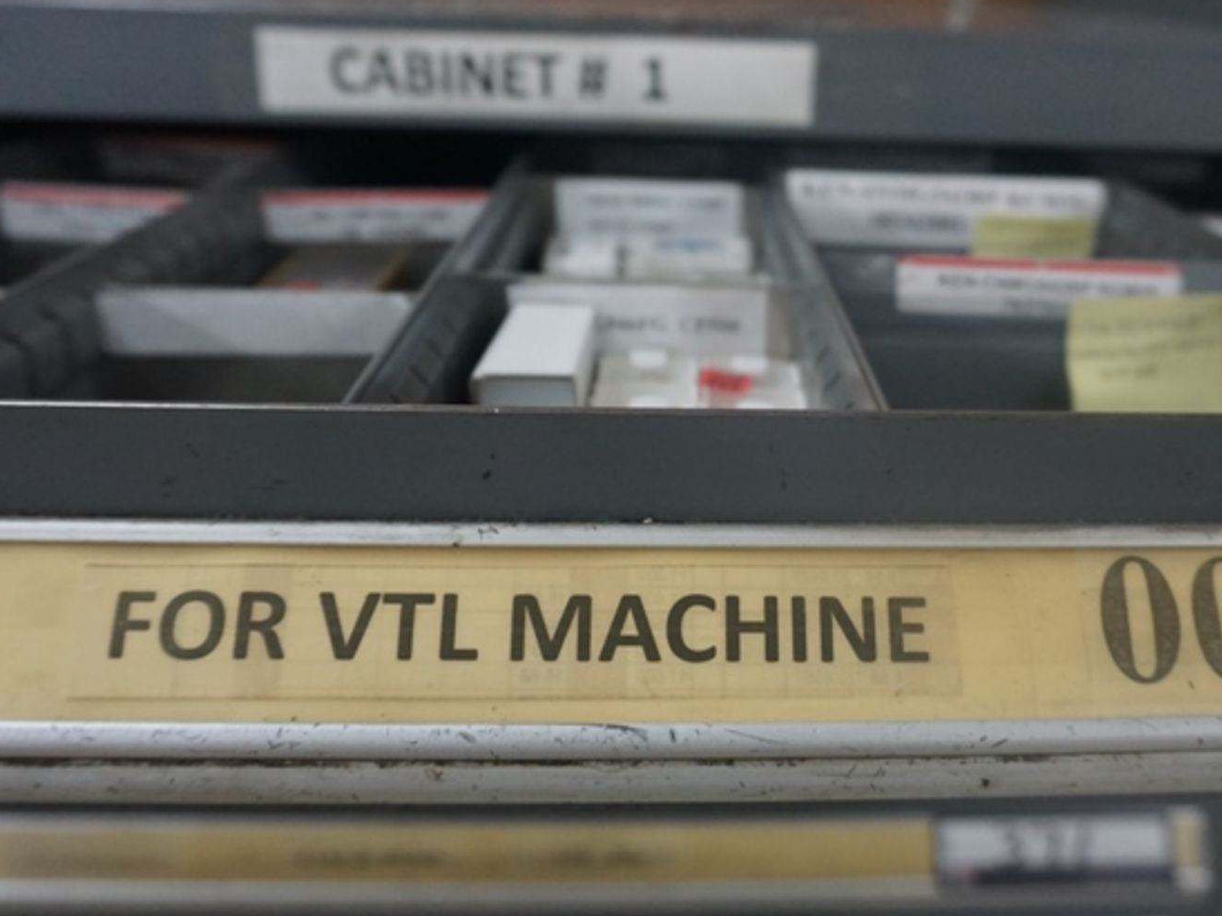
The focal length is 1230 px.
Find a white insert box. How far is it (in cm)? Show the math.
Location: (538, 358)
Edges: (475, 399), (597, 317)
Apparent size = sqrt((597 - 475)**2 + (399 - 317)**2) = 147 px
Physical size ~ 3.0 cm
Distance from the camera = focal length * physical size / apparent size = 1230 * 3.0 / 147 = 25.1 cm
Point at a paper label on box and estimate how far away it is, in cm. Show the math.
Location: (533, 74)
Edges: (259, 69), (811, 85)
Apparent size = sqrt((811 - 259)**2 + (85 - 69)**2) = 552 px
Physical size ~ 16.5 cm
Distance from the camera = focal length * physical size / apparent size = 1230 * 16.5 / 552 = 36.8 cm
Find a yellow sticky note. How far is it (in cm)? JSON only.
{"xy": [1150, 354], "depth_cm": 29.0}
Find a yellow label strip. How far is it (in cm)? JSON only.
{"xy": [418, 851], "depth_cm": 30.0}
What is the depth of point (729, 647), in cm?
20.9
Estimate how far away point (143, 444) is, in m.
0.20
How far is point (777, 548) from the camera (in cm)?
21.3
